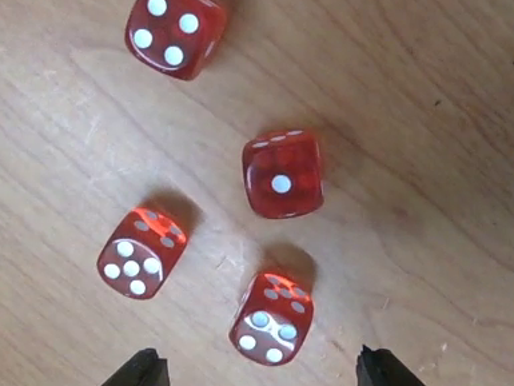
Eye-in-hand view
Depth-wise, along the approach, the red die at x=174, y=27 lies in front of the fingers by 1.3 inches.
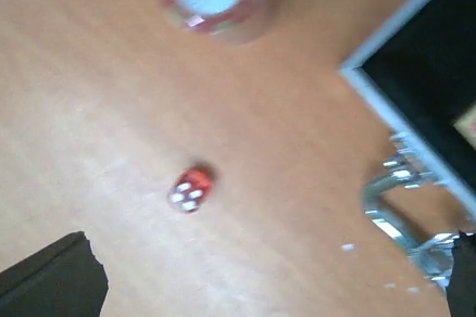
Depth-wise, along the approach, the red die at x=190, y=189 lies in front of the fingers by 4.0 inches.
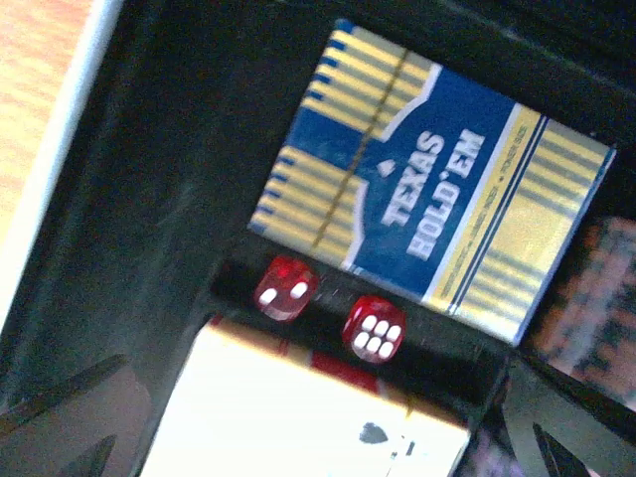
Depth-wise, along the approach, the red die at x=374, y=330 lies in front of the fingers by 1.1 inches.
